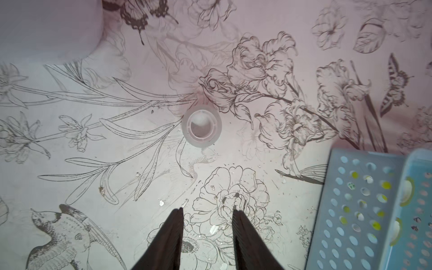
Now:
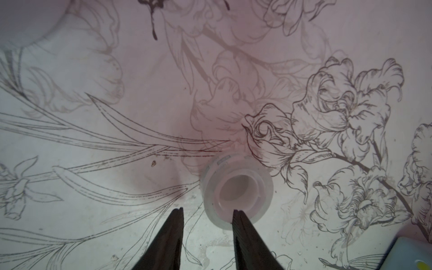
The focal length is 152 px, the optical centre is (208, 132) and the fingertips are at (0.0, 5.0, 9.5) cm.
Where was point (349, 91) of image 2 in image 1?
[260, 54]
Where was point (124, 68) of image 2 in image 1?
[130, 61]
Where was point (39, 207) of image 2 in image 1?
[94, 143]
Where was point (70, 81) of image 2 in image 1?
[104, 72]
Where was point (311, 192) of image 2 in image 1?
[254, 121]
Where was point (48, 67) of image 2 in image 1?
[93, 66]
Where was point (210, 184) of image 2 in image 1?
[186, 118]
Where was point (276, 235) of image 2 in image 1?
[239, 153]
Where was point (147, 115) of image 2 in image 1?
[145, 84]
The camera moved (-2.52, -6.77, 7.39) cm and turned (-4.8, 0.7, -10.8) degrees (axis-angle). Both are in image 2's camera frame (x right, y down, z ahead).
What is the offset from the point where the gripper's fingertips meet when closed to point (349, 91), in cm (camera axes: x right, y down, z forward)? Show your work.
Match in image 1: (260, 54)
Lens distortion: small
Corrected for the turn = (260, 54) rotated by (4.8, -0.7, 10.8) degrees = (276, 49)
Parallax in x = 276 - 349 = -73 px
Pixels from centre = 276 - 208 = 68 px
Depth = (focal length * move right - pixels from centre * move ahead) / parallax = (152 * (-2.52) - 68 * 7.39) / (-73) = (-383.04 - 502.52) / (-73) = -885.56 / (-73) = 12.1 cm
Right of the camera ≈ 11.3 cm
Down from the camera ≈ -3.1 cm
Offset = (right, down, depth) - fingertips = (11.3, -3.1, 12.1) - (0.0, 5.0, 9.5) = (11.3, -8.1, 2.6) cm
Between the fingers? no
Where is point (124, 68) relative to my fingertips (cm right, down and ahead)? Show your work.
Match in image 1: (130, 61)
Lens distortion: small, but non-square pixels can throw off triangulation
Depth by eye ≈ 8.4 cm
Right of the camera ≈ -4.7 cm
Down from the camera ≈ -3.3 cm
Offset = (right, down, depth) - fingertips = (-4.7, -3.3, 8.4) - (0.0, 5.0, 9.5) = (-4.7, -8.3, -1.1) cm
Between the fingers? no
